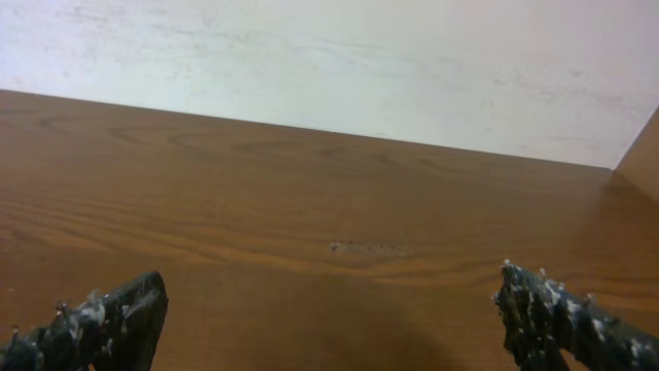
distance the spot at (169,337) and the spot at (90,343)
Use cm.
around 21.1cm
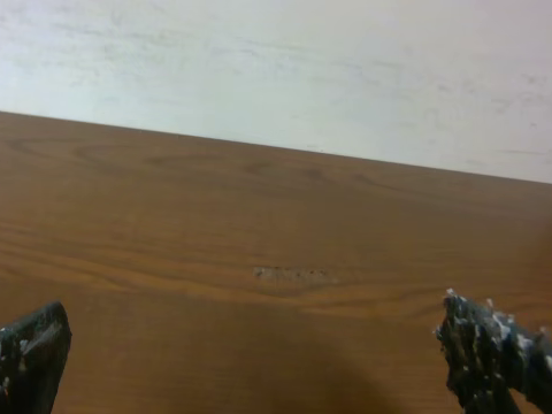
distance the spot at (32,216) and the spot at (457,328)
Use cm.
around 39.4cm
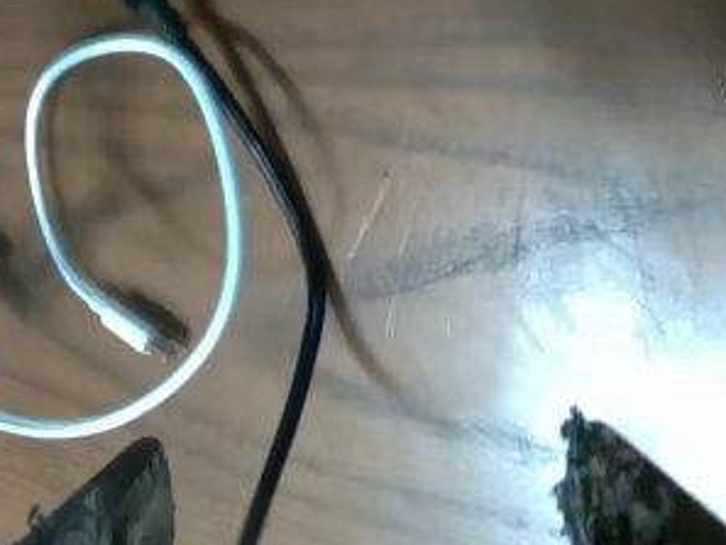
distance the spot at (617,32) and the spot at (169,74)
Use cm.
around 10.6cm
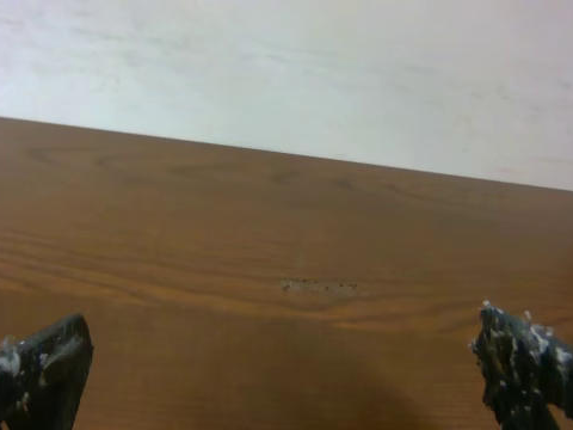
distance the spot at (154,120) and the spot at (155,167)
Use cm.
around 10.3cm
